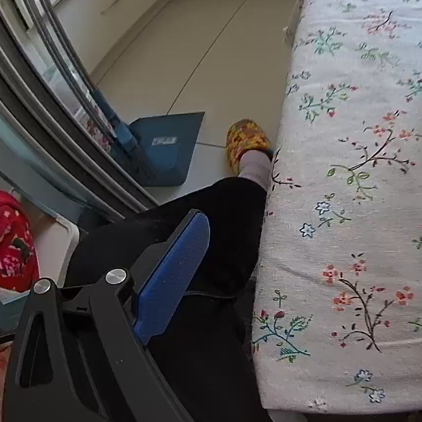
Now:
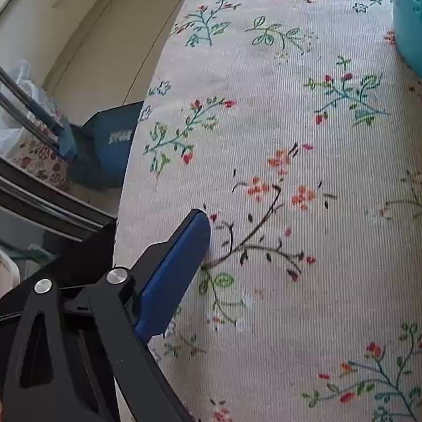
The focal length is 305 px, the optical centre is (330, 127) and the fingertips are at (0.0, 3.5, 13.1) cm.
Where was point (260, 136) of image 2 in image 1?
[376, 105]
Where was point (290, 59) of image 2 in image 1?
[387, 69]
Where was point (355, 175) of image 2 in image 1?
out of view
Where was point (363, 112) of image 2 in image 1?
out of view
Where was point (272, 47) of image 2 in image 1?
[375, 61]
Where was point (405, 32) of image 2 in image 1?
out of view
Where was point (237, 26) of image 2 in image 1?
[348, 46]
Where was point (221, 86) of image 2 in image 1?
[346, 78]
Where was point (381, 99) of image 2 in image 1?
out of view
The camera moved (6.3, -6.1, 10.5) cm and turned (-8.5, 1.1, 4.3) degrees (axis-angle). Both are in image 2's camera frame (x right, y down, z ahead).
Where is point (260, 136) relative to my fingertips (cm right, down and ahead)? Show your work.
Match in image 1: (376, 105)
Lens distortion: small
With the camera's turn undone = (376, 105) rotated by (8.5, -1.1, -4.3) degrees = (367, 56)
Shift in x = 367 - 260 = 107 px
Pixels from centre = 367 - 330 = 37 px
Depth = (focal length × move right - pixels from centre × move ahead) / shift = (305 × 6.3 - 37 × 10.5) / 107 = (1921.5 - 388.5) / 107 = 1533 / 107 = 14.3 cm
Right of the camera = (x - centre x) × depth / focal length = (260 - 330) × 14.3 / 305 = -3.3 cm
Down from the camera = (y - centre y) × depth / focal length = (136 - 127) × 14.3 / 305 = 0.4 cm
From the fingertips = (right, down, depth) - fingertips = (-3.3, 0.4, 14.3) - (0.0, 3.5, 13.1) = (-3.3, -3.1, 1.2) cm
Between the fingers? no
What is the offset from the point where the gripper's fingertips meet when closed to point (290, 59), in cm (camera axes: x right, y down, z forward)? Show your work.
Match in image 1: (387, 69)
Lens distortion: small
With the camera's turn undone = (387, 69) rotated by (8.5, -1.1, -4.3) degrees = (377, 17)
Shift in x = 377 - 290 = 87 px
Pixels from centre = 377 - 330 = 47 px
Depth = (focal length × move right - pixels from centre × move ahead) / shift = (305 × 6.3 - 47 × 10.5) / 87 = (1921.5 - 493.5) / 87 = 1428 / 87 = 16.4 cm
Right of the camera = (x - centre x) × depth / focal length = (290 - 330) × 16.4 / 305 = -2.2 cm
Down from the camera = (y - centre y) × depth / focal length = (59 - 127) × 16.4 / 305 = -3.7 cm
From the fingertips = (right, down, depth) - fingertips = (-2.2, -3.7, 16.4) - (0.0, 3.5, 13.1) = (-2.2, -7.2, 3.3) cm
Between the fingers? no
